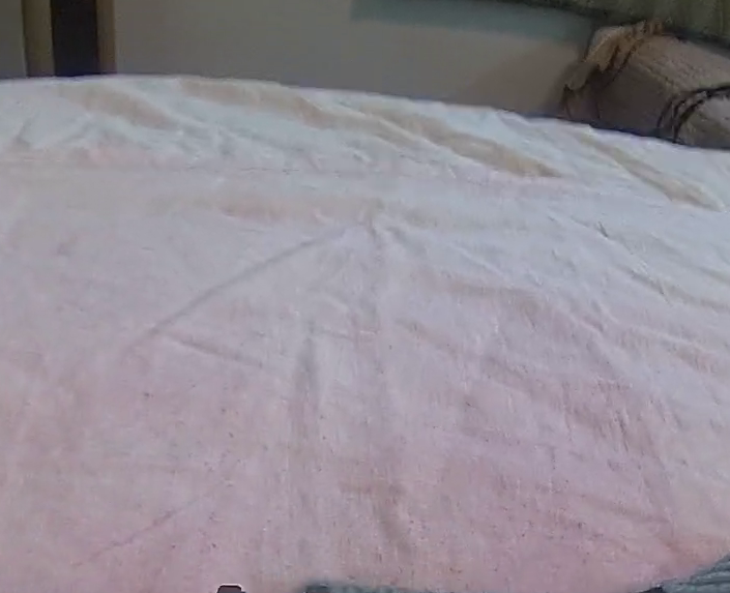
> Give me the range from the camera to the surface at (78, 427). Say it as you would aloud.
Twenty-two centimetres
> I'd like the distance from the camera to the surface at (503, 121). Say it as you would aloud.
Fifty-two centimetres
> From where this photo was taken, how far away is the surface at (550, 127)? Say it as you would aloud.
Fifty-three centimetres
> Judge whether the surface at (726, 159) lies more than 100 centimetres away from the camera. (yes/no)
No
> From the camera, how far is the surface at (211, 383)? Say it as you would aloud.
Twenty-five centimetres
> How far does the surface at (264, 462) lie from the point of view of this shot? Say it as you would aloud.
Twenty-two centimetres
